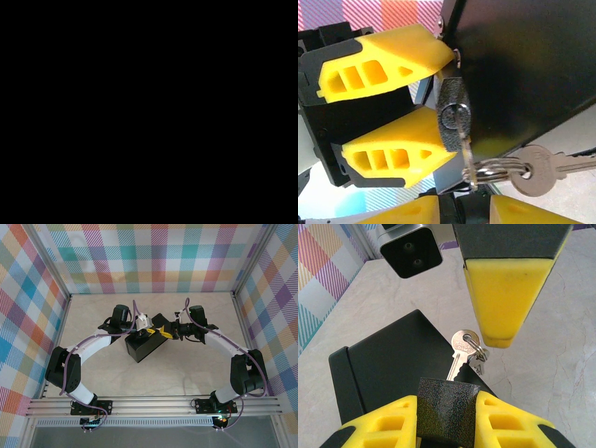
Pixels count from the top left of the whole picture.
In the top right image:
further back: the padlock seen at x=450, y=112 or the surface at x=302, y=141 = the surface at x=302, y=141
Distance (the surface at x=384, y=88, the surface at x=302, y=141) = 3 inches
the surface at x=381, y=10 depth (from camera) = 26 inches
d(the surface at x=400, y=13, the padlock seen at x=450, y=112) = 25 inches
